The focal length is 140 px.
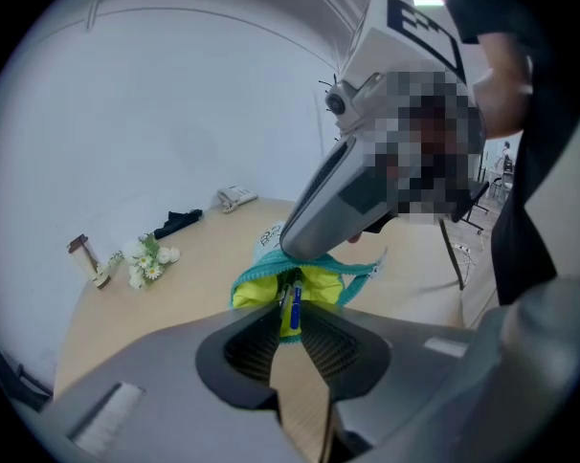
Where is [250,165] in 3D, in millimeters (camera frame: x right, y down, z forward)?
(-264, -444, 898)

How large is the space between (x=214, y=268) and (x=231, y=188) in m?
0.611

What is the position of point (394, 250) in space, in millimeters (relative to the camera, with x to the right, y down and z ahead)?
(214, 38, 256)

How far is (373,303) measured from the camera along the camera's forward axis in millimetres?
175

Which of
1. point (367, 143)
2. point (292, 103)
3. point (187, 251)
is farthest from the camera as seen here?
point (292, 103)

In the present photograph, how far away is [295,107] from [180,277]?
145.0 cm

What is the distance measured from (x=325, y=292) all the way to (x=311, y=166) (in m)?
1.449

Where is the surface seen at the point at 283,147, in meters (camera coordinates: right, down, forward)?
(-0.051, -0.673, 1.068)

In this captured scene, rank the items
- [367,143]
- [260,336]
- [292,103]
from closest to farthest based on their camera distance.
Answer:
[260,336] → [367,143] → [292,103]

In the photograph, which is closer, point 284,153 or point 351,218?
point 351,218

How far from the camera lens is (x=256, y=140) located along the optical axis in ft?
2.876

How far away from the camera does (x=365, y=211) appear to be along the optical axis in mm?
88

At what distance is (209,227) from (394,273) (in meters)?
0.596

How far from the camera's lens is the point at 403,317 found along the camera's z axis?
0.476 ft

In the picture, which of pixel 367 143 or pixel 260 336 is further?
pixel 367 143

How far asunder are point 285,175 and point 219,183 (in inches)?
22.05

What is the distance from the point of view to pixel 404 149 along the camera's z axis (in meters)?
0.067

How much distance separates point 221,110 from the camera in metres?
0.652

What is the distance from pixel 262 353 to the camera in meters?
0.058

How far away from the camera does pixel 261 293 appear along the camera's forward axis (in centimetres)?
11.9

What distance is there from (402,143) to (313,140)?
1535mm

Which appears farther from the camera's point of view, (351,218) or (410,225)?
(410,225)

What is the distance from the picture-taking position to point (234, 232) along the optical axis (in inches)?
17.37
